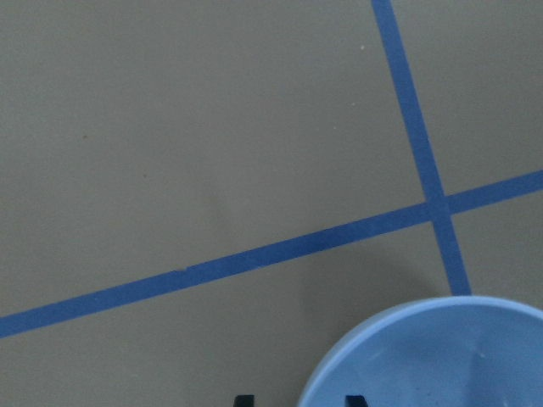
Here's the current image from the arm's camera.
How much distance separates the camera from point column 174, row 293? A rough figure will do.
about 20 cm

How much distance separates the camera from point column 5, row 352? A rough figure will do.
about 20 cm

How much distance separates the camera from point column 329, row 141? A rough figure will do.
about 20 cm

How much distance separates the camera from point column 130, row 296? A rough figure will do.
about 20 cm

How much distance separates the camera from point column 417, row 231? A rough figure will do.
about 20 cm

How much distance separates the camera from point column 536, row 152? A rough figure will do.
about 20 cm

